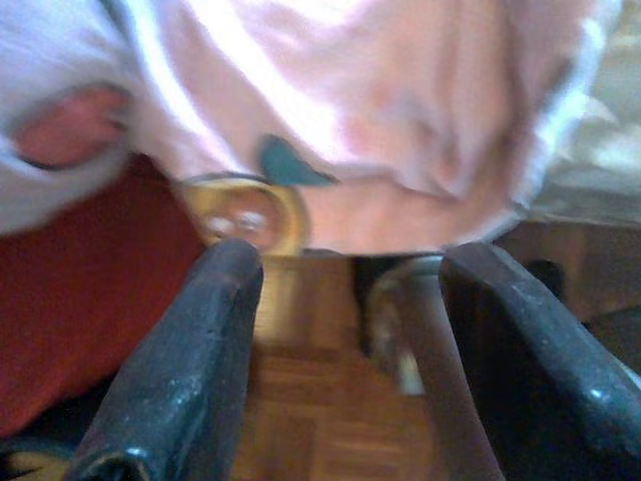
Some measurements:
1. I want to know how far the point at (248, 54) is from the camera. (Unit: centimetres) Format: JSON
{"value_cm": 22.0}
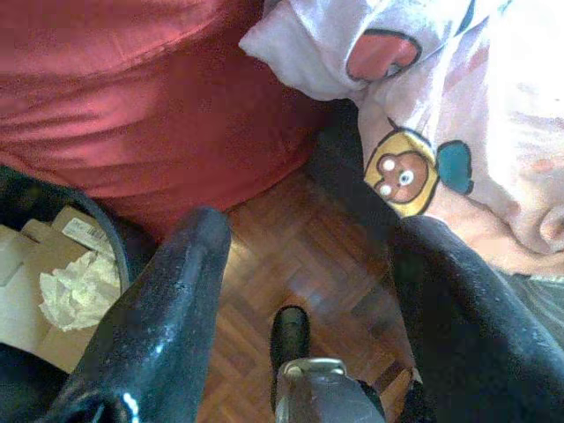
2. I want to know how far the point at (518, 258) is from the camera. (Unit: centimetres) Format: JSON
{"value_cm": 29.6}
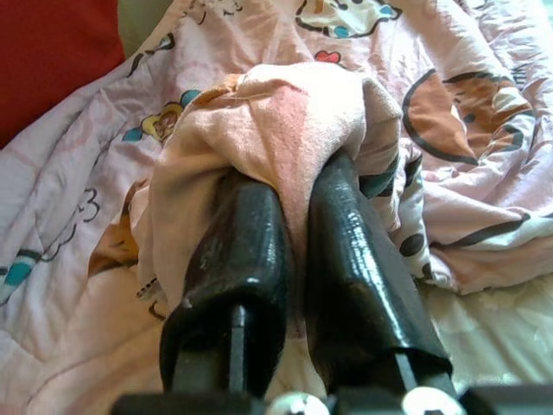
3. I want to know how far the point at (503, 114) is from the camera. (Unit: centimetres) Format: JSON
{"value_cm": 43.6}
